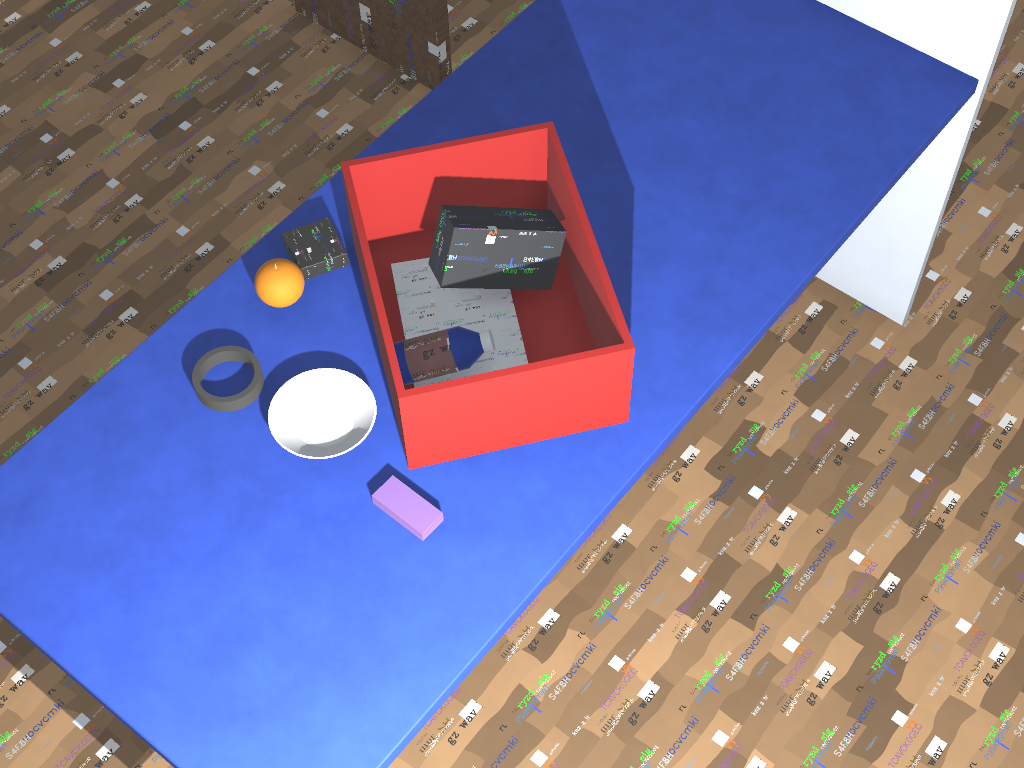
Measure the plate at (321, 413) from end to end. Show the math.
Real span ≈ 14.3 cm
Endpoints: (268, 413), (375, 413)
Span in pixels = 375 - 268 = 107 px
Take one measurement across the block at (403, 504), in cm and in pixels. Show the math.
Real span ≈ 9.1 cm
Endpoints: (380, 487), (435, 528)
Span in pixels = √((435 - 380)² + (528 - 487)²) = 69 px
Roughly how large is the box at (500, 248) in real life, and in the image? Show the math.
Real span ≈ 17.8 cm
Endpoints: (432, 245), (561, 251)
Span in pixels = √((561 - 432)² + (251 - 245)²) = 129 px
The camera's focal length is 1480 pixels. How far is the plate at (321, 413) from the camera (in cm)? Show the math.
Depth = focal length · real span / span in pixels = 1480 · 14.3 / 107 = 197.8 cm
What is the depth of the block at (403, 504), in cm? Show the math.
Depth = focal length · real span / span in pixels = 1480 · 9.1 / 69 = 195.2 cm
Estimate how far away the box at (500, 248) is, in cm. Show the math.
Depth = focal length · real span / span in pixels = 1480 · 17.8 / 129 = 204.2 cm
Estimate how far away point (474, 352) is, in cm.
195.2
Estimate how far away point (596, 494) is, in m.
1.913
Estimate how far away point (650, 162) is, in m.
2.234
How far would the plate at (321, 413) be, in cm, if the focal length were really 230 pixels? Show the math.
Depth = focal length · real span / span in pixels = 230 · 14.3 / 107 = 30.7 cm
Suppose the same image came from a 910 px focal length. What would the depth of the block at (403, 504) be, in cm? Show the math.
Depth = focal length · real span / span in pixels = 910 · 9.1 / 69 = 120.0 cm
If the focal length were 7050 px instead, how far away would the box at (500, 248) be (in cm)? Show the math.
Depth = focal length · real span / span in pixels = 7050 · 17.8 / 129 = 972.8 cm
